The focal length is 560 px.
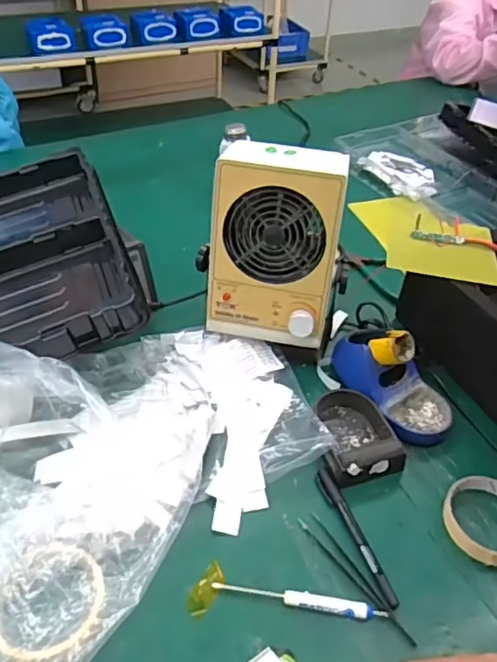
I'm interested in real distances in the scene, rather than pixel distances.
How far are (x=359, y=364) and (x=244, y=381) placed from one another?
0.134 meters

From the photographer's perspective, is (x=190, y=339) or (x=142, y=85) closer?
(x=190, y=339)

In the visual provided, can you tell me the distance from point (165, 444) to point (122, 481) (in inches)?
2.16

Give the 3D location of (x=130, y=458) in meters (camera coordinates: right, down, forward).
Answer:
(-0.118, 0.126, 0.567)

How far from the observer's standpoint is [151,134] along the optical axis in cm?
115.4

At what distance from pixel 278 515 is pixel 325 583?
7.3 centimetres

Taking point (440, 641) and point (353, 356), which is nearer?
point (440, 641)

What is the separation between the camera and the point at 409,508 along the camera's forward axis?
22.33 inches

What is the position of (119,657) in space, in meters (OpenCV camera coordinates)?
(-0.102, 0.256, 0.463)

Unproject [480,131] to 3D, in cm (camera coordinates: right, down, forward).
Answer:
(42.9, -37.0, 100.0)

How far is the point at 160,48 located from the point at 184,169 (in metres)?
1.073

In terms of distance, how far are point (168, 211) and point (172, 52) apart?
49.20 inches

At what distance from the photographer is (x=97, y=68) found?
2522mm

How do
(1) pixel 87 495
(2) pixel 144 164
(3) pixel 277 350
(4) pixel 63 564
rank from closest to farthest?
(4) pixel 63 564 < (1) pixel 87 495 < (3) pixel 277 350 < (2) pixel 144 164

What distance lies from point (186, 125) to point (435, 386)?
0.802m

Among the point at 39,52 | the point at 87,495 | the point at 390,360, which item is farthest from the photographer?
the point at 39,52

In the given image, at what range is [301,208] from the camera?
22.80 inches

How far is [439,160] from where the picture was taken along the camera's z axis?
1.046m

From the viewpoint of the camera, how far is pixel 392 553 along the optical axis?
52.8 cm

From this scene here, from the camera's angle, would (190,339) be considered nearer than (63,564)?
No

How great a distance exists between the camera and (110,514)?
1.682 feet

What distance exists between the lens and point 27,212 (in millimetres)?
754

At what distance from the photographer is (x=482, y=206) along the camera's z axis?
0.973m
